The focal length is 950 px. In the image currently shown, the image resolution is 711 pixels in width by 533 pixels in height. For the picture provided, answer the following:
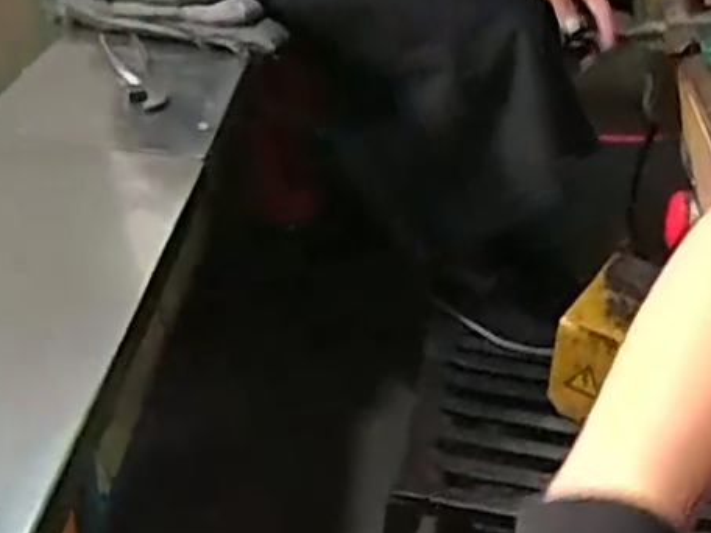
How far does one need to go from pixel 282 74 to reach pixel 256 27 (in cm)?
6.7

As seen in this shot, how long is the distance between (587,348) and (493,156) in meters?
0.347

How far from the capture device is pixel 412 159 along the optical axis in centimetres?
136.5

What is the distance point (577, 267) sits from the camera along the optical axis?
1727mm

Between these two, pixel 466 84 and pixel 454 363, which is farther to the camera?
pixel 454 363

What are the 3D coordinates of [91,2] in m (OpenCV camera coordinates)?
(-0.303, -0.303, 1.100)

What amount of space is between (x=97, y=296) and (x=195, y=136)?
0.234 m

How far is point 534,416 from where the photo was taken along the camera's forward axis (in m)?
1.319

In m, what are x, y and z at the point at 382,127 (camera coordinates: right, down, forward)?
(0.037, -0.189, 1.293)

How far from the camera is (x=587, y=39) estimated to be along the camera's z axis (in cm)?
122.8

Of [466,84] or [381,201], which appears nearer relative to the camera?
[466,84]

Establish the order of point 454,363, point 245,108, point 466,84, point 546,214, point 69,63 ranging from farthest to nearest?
point 546,214, point 454,363, point 466,84, point 245,108, point 69,63

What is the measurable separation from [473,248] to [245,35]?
60.5 cm

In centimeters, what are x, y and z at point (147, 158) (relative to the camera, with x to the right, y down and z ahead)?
(-19.0, -9.9, 87.1)

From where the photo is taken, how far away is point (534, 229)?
162.0 centimetres

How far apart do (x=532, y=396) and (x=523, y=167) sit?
370 millimetres

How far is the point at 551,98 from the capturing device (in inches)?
55.75

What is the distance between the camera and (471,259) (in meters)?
1.605

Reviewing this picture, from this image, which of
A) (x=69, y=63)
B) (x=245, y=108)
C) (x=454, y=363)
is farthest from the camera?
(x=454, y=363)

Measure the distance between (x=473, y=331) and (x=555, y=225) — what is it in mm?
291

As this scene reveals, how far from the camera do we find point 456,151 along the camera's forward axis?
1398 mm

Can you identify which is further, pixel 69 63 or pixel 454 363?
pixel 454 363

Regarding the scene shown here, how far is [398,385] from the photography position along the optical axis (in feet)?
4.596
